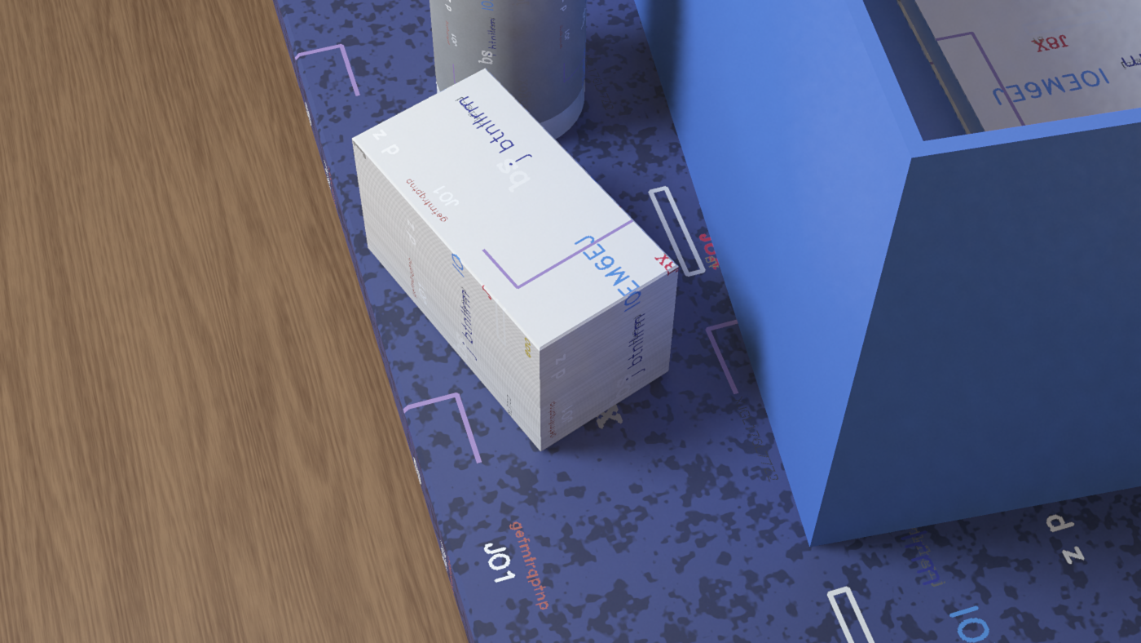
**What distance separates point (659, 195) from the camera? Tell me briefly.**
Depth: 72.5 cm.

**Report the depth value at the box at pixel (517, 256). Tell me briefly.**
Maybe 61.7 cm.

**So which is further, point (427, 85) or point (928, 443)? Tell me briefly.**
Point (427, 85) is deeper.

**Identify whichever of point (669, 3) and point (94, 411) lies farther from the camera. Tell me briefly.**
Looks like point (94, 411).

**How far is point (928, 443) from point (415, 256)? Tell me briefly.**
It's about 21.0 cm.

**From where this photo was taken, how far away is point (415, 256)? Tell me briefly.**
Roughly 65.9 cm.

